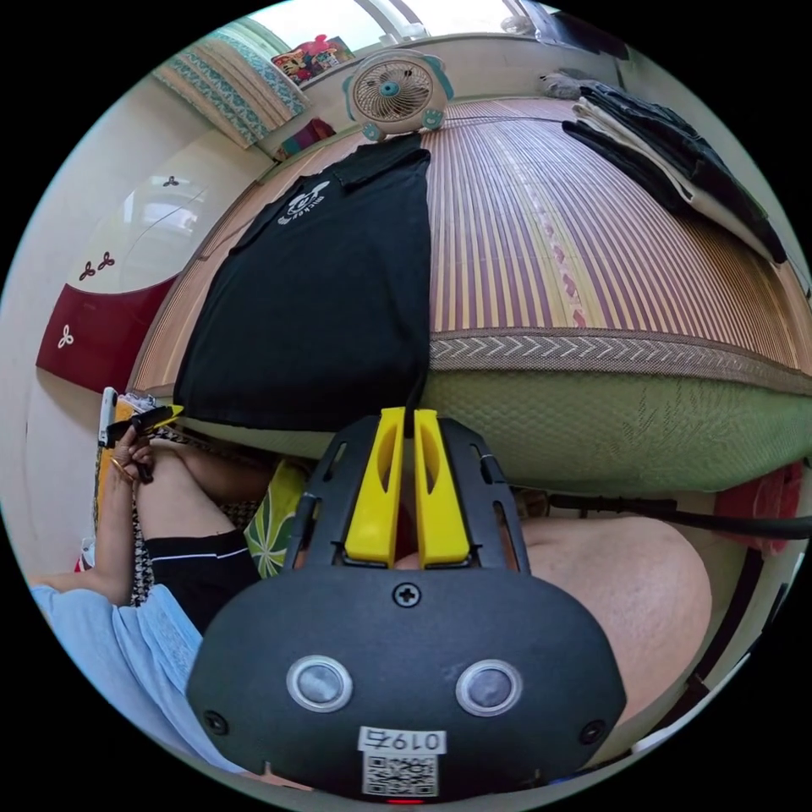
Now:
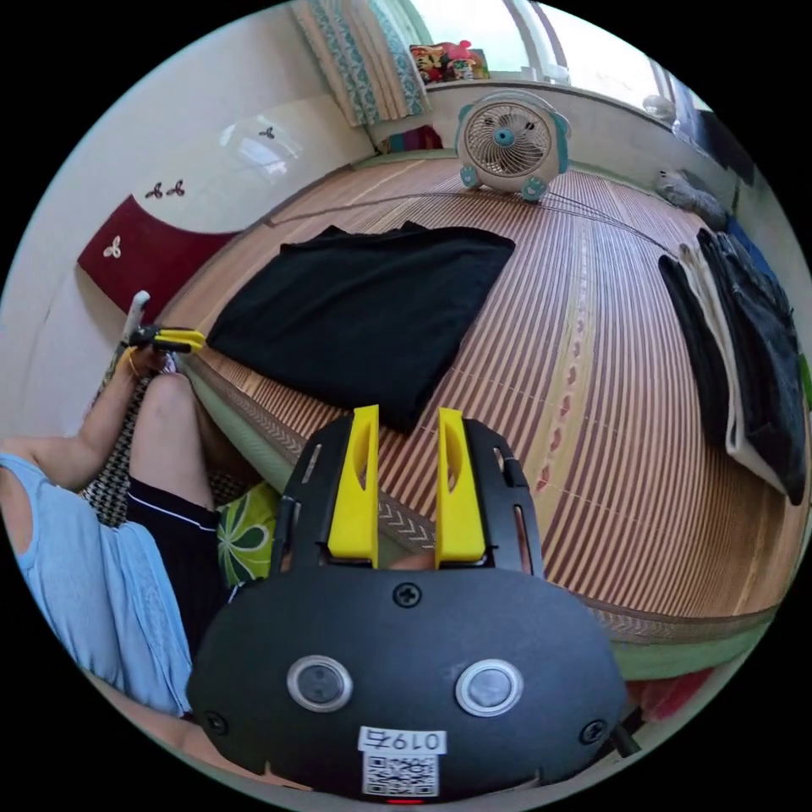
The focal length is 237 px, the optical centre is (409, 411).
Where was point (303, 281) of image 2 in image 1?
[256, 259]
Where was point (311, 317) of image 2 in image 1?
[276, 272]
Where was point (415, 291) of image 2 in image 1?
[366, 208]
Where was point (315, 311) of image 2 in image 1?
[277, 267]
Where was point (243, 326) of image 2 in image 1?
[211, 324]
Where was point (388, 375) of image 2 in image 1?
[371, 258]
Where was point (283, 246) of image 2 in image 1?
[225, 255]
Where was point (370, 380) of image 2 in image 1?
[354, 270]
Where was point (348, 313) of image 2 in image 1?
[310, 249]
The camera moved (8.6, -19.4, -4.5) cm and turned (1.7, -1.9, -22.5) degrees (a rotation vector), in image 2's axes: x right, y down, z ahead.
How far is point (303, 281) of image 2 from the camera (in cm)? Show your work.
In image 1: (256, 259)
Lens distortion: too large to triangulate
Estimated depth ≈ 63.3 cm
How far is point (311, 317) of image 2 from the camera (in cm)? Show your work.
In image 1: (276, 272)
Lens distortion: too large to triangulate
Estimated depth ≈ 54.6 cm
